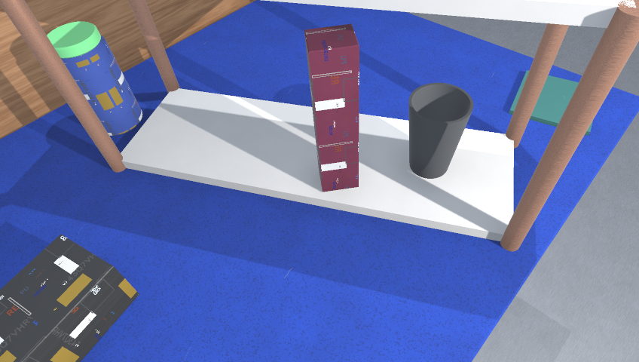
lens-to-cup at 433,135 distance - 45 cm
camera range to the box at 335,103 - 41 cm
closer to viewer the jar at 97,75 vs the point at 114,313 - the point at 114,313
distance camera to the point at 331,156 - 47 cm
